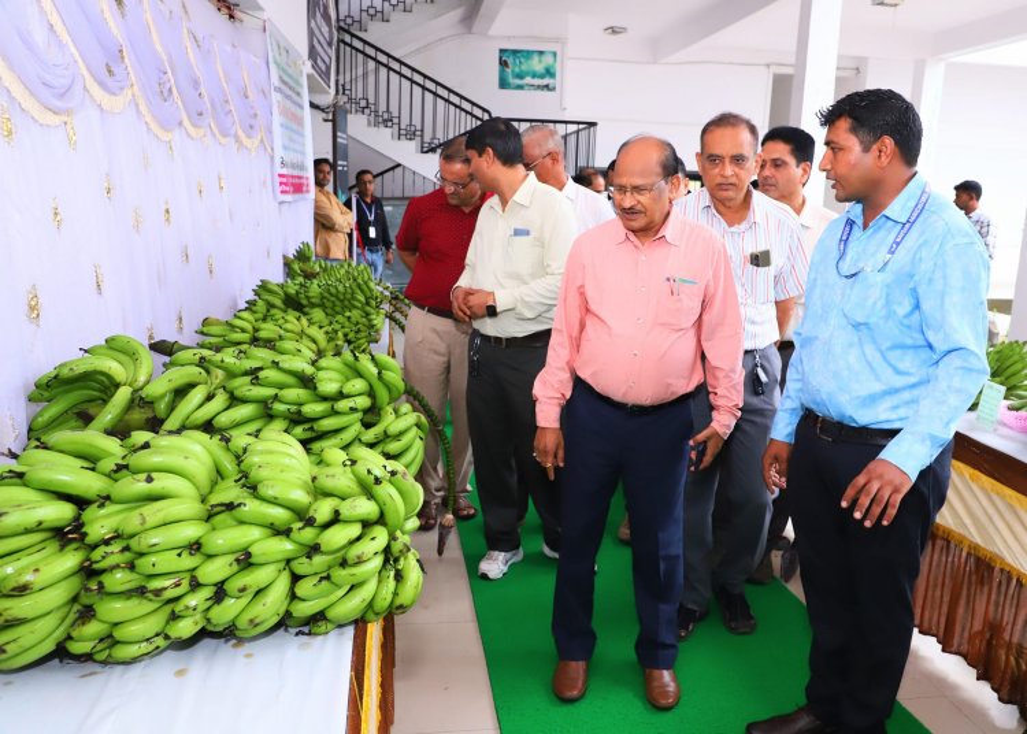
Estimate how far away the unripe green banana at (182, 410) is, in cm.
171.0
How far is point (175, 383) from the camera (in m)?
1.761
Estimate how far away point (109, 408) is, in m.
1.645
